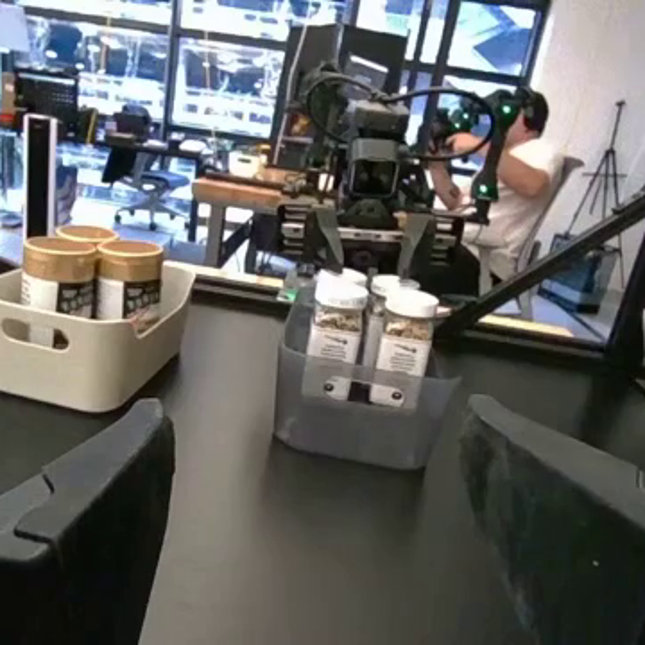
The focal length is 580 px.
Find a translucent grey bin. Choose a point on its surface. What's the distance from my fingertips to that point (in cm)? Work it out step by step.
Where the fingertips would meet: pixel (315, 429), depth ≈ 11.0 cm
Translucent grey bin: pixel (382, 432), depth ≈ 43.7 cm
Forward = object depth - fingertip depth = 43.7 - 11.0 = 32.7 cm
Right of the fingertips ≈ 8.1 cm
Down from the fingertips ≈ 6.0 cm
Total distance = sqrt(forward^2 + right^2 + down^2) = sqrt(32.7^2 + 8.1^2 + 6.0^2) = 34.2 cm
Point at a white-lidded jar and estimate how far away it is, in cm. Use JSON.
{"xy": [386, 283], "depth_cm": 49.8}
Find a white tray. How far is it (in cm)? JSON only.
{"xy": [86, 377], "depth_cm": 45.3}
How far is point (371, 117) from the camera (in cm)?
53.5
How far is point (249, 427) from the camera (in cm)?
47.2
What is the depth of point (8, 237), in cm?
317.0
